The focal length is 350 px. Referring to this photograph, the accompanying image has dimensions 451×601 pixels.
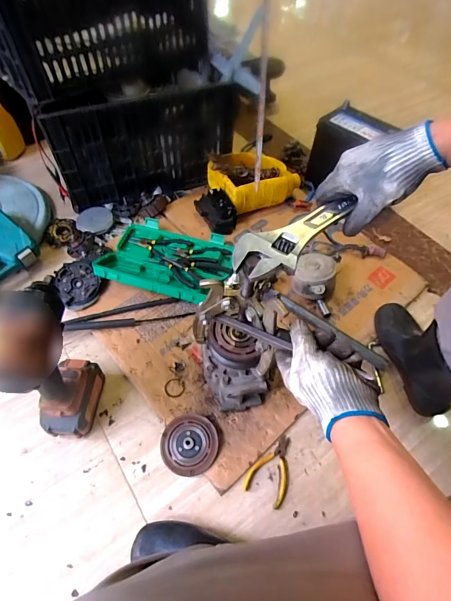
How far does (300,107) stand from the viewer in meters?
1.420

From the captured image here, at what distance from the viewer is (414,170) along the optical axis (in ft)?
1.250

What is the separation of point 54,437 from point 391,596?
59.3cm

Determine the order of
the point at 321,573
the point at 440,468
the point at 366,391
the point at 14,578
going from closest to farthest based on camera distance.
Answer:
the point at 321,573, the point at 366,391, the point at 14,578, the point at 440,468

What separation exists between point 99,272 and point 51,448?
35.3cm

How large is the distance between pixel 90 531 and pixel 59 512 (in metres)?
0.062

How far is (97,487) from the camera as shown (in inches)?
23.89

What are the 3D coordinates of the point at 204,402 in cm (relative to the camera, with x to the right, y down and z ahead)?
(-4.1, 20.0, 68.9)

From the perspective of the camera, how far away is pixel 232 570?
20.3cm

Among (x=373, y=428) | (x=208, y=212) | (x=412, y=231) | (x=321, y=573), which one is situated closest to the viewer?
(x=321, y=573)

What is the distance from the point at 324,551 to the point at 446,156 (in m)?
0.390

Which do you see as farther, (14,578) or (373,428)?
(14,578)

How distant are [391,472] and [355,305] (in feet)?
1.964

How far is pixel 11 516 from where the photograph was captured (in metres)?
0.578

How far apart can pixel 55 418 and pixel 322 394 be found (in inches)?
18.70

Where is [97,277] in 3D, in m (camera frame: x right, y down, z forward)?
(-0.292, -0.052, 0.803)

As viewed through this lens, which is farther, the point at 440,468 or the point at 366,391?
the point at 440,468

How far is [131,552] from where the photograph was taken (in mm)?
535

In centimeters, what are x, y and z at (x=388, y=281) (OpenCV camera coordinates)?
(40.6, -4.7, 87.7)

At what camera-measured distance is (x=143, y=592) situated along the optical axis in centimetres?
17.6

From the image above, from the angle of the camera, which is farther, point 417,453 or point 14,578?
point 417,453

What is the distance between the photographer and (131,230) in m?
0.891

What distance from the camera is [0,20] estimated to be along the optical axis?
616mm
